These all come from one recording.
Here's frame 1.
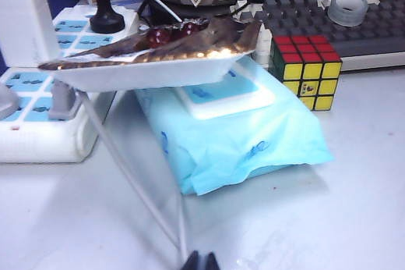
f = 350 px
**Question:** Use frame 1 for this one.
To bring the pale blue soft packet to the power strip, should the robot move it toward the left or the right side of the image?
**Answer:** Left.

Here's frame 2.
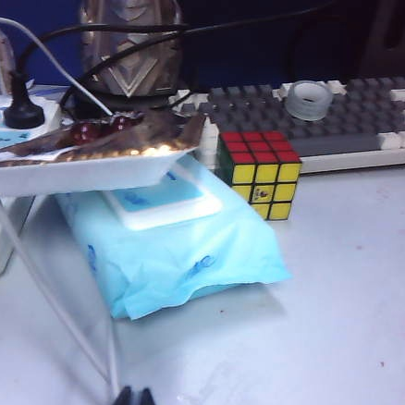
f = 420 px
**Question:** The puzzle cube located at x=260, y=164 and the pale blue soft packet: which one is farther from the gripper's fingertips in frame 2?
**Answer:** The puzzle cube.

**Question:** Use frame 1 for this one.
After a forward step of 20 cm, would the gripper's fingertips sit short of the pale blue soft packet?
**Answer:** No.

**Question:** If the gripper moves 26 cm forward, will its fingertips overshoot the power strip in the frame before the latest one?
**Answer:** Yes.

